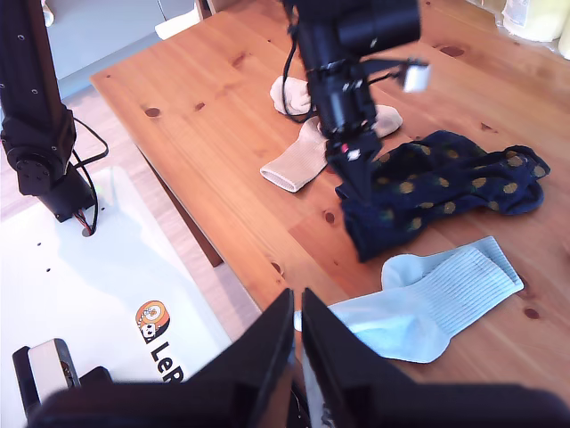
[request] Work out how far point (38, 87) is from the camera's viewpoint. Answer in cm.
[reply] 40.9
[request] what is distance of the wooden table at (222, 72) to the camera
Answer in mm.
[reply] 752
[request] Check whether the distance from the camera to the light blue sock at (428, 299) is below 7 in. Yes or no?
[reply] no
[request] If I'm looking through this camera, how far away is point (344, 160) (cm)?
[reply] 41.7
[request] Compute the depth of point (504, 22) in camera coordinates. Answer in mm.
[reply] 698
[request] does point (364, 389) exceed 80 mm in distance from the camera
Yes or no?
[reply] no
